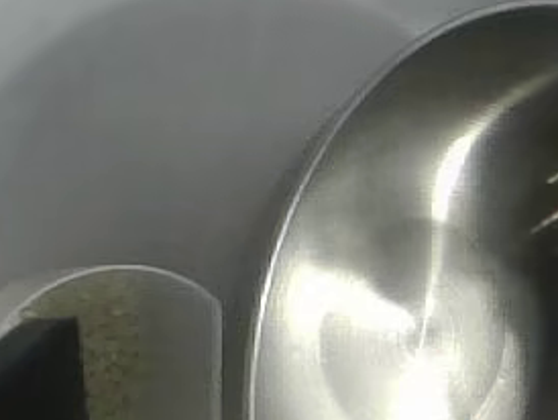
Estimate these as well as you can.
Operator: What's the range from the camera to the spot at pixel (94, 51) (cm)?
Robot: 36.2 centimetres.
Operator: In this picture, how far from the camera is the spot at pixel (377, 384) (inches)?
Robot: 15.3 inches.
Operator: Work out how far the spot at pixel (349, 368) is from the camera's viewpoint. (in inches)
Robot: 15.1 inches.
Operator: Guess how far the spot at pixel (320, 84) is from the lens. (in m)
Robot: 0.399 metres.
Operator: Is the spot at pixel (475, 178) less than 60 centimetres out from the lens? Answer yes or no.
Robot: Yes.
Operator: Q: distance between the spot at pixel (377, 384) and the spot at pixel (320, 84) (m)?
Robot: 0.113 metres.
